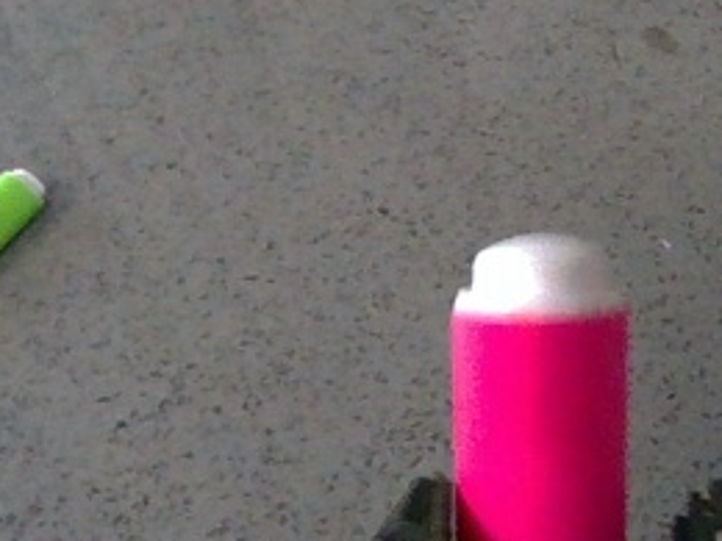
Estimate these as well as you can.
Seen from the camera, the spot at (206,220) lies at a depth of 33.6 centimeters.
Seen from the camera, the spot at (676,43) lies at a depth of 33.3 centimeters.
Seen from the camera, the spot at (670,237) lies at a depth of 28.4 centimeters.
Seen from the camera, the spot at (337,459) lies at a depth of 26.4 centimeters.
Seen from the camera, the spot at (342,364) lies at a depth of 28.4 centimeters.
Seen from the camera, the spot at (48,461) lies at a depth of 29.0 centimeters.
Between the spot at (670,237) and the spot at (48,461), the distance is 17.0 centimeters.
